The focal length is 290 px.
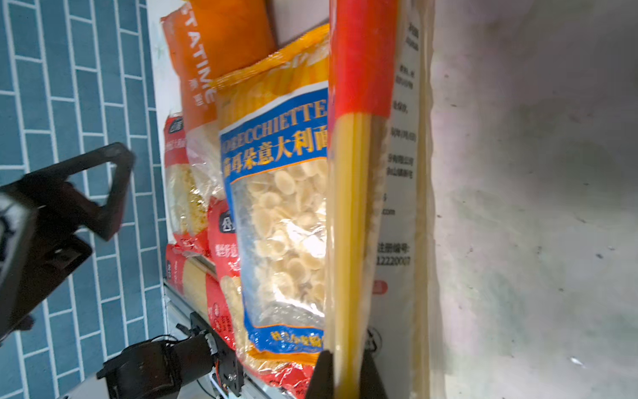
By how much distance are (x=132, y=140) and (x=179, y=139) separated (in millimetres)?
350

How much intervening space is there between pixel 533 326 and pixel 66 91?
82.1 cm

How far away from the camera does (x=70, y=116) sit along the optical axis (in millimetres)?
625

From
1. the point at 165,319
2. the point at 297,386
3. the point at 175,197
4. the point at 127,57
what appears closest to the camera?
the point at 297,386

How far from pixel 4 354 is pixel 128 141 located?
435 mm

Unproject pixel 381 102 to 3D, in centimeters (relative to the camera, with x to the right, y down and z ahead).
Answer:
(1.7, -2.4, 7.7)

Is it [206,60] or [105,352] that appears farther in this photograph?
[105,352]

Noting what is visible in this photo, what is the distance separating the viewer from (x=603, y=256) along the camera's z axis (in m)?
0.13

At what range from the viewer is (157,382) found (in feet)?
1.38

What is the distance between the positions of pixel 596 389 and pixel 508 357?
42mm

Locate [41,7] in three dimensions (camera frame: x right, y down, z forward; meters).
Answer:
(-0.519, -0.341, 0.591)

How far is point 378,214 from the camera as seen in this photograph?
77mm

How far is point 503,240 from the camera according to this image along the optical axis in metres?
0.17

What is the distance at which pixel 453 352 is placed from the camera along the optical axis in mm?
198

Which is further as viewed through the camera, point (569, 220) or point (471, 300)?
point (471, 300)

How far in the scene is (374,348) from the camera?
0.08 meters

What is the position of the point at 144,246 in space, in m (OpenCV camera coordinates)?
(-0.413, 0.106, 0.725)

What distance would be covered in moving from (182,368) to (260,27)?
1.519 feet

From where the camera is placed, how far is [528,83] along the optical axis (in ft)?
0.49

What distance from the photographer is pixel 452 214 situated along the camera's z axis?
0.619 feet

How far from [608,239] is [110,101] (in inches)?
32.50

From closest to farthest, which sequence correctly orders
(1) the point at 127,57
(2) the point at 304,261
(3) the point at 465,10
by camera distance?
(3) the point at 465,10 → (2) the point at 304,261 → (1) the point at 127,57

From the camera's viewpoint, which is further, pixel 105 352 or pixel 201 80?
pixel 105 352
